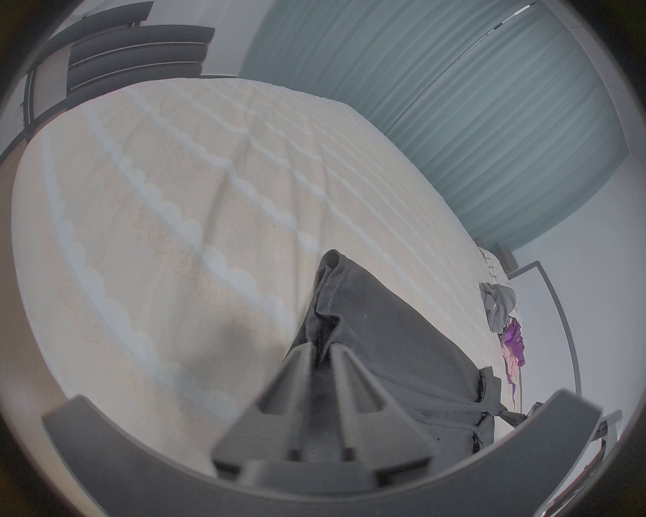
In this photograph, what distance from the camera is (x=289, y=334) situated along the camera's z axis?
0.407 feet

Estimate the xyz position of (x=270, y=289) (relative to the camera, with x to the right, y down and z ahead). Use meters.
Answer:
(-0.041, 0.024, 0.133)

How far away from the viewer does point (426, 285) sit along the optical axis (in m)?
0.281

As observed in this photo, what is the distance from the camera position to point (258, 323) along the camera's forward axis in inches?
4.56

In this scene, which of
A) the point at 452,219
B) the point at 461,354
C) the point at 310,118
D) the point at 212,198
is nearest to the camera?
the point at 212,198

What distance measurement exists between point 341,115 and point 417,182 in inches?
17.58

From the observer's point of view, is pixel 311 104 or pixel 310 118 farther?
pixel 311 104

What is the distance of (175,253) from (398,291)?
0.248 metres

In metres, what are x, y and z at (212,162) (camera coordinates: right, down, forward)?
(-0.118, -0.103, 0.154)

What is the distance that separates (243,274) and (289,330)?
0.055 metres

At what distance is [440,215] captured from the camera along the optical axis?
64.7 centimetres

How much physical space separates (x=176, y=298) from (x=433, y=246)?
1.603 ft

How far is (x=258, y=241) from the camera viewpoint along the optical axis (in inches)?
5.74

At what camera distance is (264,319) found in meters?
0.120

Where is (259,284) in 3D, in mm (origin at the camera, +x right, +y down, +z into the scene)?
(-48, 20, 130)

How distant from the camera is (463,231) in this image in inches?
37.15

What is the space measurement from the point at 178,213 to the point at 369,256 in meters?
0.212

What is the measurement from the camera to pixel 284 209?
17.8 centimetres

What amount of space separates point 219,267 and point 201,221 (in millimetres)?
42

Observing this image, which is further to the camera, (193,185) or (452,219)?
(452,219)

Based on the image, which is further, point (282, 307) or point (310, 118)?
point (310, 118)

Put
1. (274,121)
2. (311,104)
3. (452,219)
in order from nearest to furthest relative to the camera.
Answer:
(274,121), (311,104), (452,219)

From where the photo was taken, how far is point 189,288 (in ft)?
0.325
